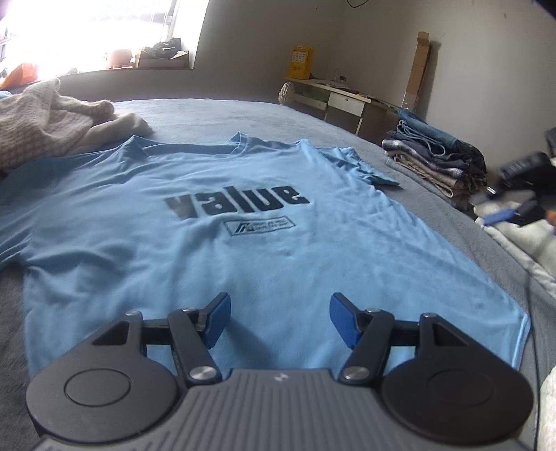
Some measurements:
Q: Of point (345, 180) and point (169, 28), which one is farther from the camera?
A: point (169, 28)
Q: Please estimate how far point (498, 251) lies from point (169, 28).
A: around 2.63 m
Q: Of the two, point (498, 251) and point (405, 54), which is closest to the camera?
A: point (498, 251)
Q: Which of these is closer to the viewer: point (109, 51) or point (459, 143)?
A: point (459, 143)
Q: Can you tell how far point (463, 122) is from the camera?
A: around 1.29 m
Q: If I drew a straight line from point (345, 180) to point (109, 51), how long would it be?
A: around 2.07 m
